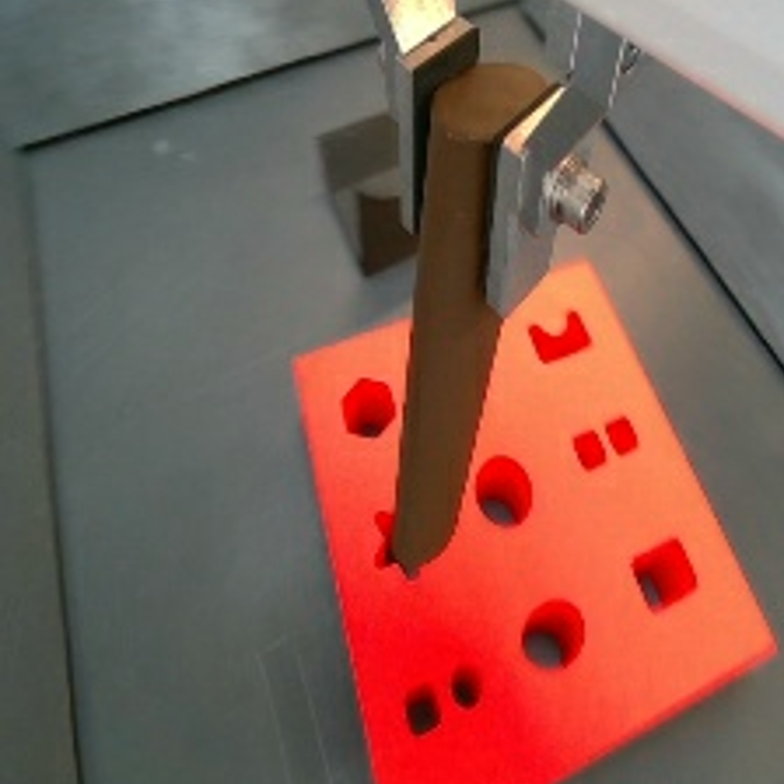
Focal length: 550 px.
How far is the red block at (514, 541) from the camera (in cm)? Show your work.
Physical size ~ 22.5 cm
Edges: (342, 599), (694, 482)
Size in pixels = sqrt((694 - 342)**2 + (599 - 482)**2) = 371 px
Distance = focal length * physical size / size in pixels = 550 * 22.5 / 371 = 33.4 cm
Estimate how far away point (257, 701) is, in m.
0.325
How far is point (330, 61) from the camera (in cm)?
59.3
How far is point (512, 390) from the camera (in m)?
0.370
